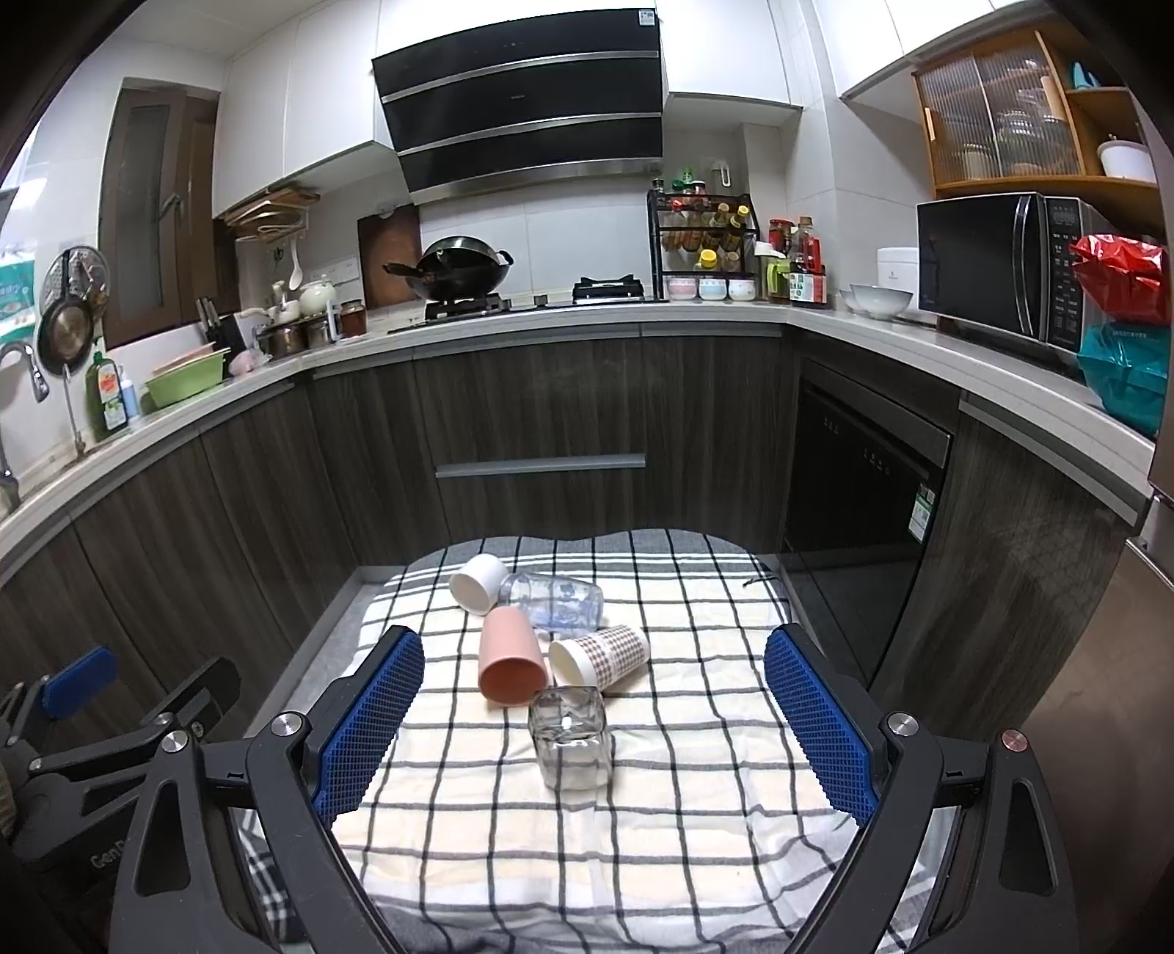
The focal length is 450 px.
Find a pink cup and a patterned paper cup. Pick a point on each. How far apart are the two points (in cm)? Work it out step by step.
Pink cup: pixel (511, 657), depth ≈ 42.3 cm
Patterned paper cup: pixel (602, 657), depth ≈ 43.8 cm
Difference in the image plane ≈ 9.0 cm
Depth difference = 43.8 − 42.3 = 1.5 cm
Total distance = √(difference in the image plane² + depth difference²) = √(9.0² + 1.5²) = 9.1 cm
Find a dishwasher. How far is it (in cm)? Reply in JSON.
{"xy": [865, 478], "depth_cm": 73.6}
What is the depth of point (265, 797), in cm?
4.9
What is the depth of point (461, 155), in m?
1.142
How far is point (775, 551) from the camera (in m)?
1.296
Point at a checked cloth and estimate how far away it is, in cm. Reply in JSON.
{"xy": [660, 807], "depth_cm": 33.0}
